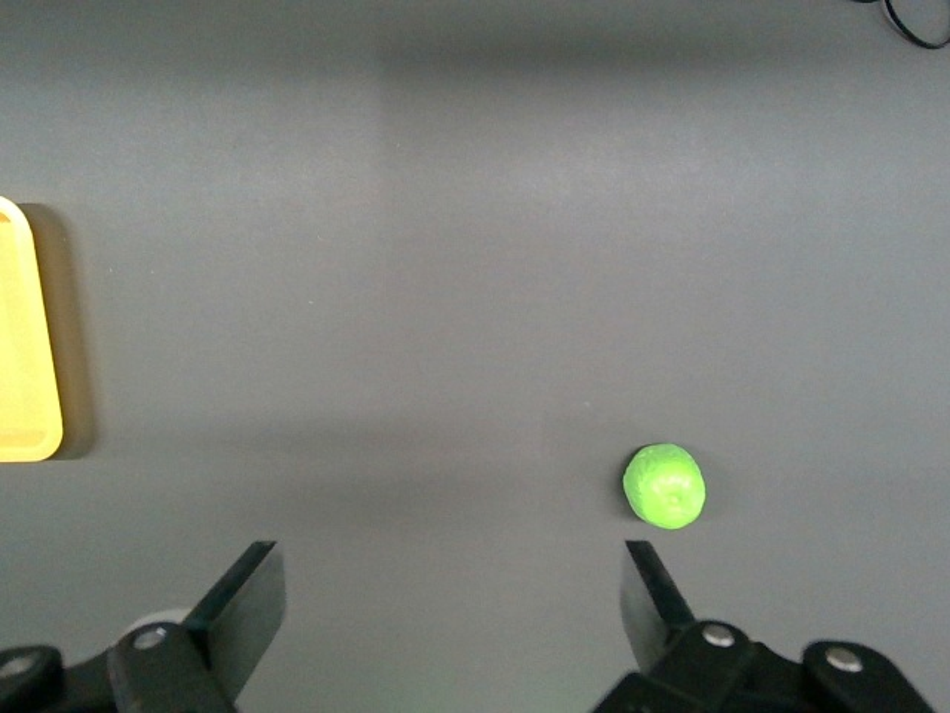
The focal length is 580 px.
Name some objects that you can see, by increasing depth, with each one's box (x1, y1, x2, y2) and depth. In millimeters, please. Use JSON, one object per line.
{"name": "green ball", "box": [623, 443, 705, 529], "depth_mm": 518}
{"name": "yellow plastic tray", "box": [0, 198, 62, 462], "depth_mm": 599}

